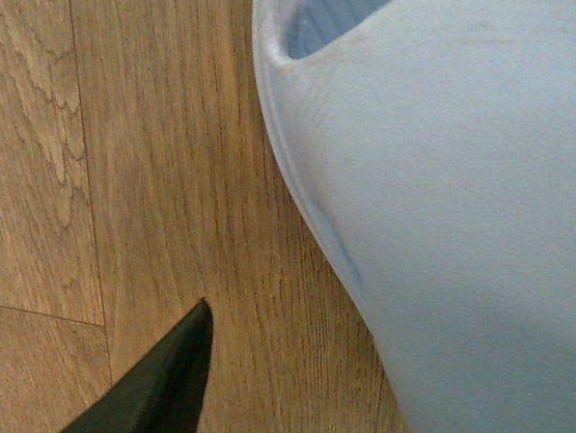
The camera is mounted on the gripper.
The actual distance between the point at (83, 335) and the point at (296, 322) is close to 92 millimetres.
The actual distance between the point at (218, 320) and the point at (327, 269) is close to 45 millimetres.
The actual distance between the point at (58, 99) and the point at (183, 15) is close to 54 millimetres.
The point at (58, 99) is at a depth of 136 millimetres.
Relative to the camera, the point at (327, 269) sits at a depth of 125 millimetres.
